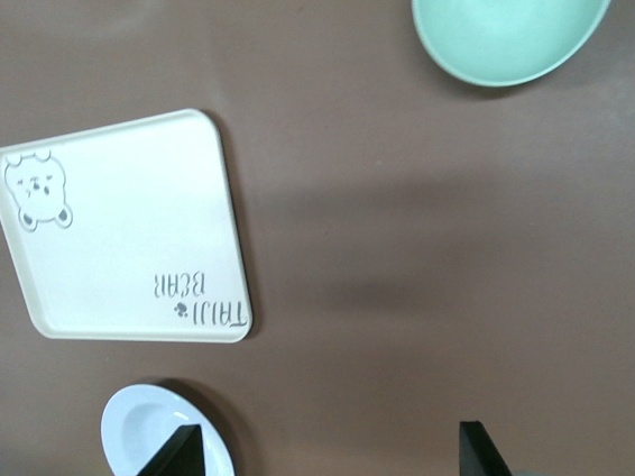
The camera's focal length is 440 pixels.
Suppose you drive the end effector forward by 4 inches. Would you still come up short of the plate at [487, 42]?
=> yep
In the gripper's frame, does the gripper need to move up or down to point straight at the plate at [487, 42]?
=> It's up.
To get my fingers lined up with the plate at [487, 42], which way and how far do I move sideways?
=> From here, 4.5 inches right.
